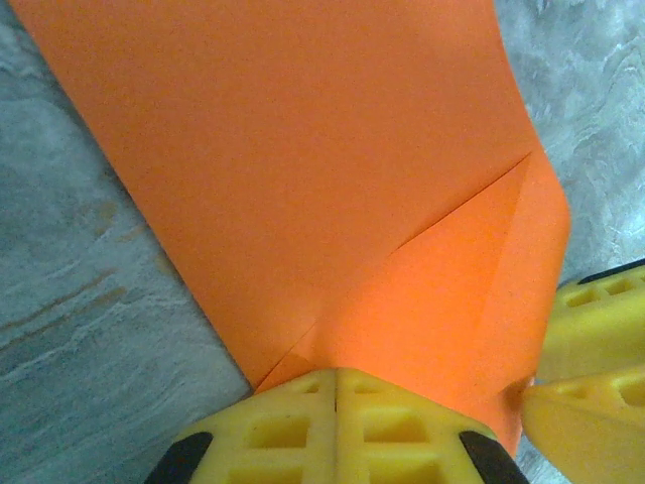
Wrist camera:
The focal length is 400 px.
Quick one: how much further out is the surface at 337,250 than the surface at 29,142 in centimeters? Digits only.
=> 3.2
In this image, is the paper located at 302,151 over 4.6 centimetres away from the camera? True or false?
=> True.
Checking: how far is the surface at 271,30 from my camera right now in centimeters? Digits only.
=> 7.0
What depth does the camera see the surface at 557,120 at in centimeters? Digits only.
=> 13.0
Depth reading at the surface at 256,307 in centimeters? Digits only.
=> 7.8
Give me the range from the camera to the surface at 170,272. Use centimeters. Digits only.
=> 6.9
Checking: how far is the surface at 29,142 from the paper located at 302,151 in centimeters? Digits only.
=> 4.4
